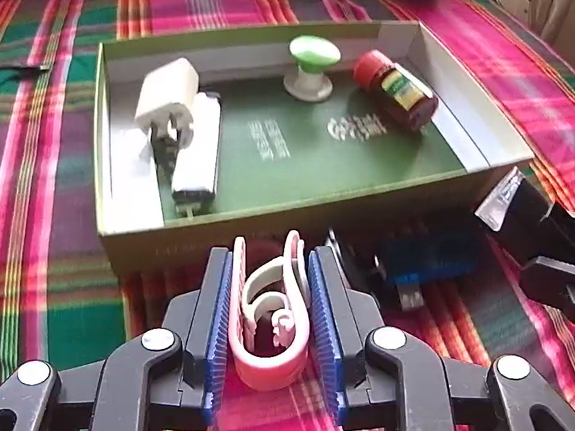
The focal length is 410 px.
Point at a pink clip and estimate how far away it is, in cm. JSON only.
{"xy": [262, 373], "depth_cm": 10.0}
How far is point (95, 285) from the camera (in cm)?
17.2
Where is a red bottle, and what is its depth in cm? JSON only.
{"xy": [392, 87], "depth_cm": 25.2}
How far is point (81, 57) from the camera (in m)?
0.29
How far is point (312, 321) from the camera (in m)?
0.10
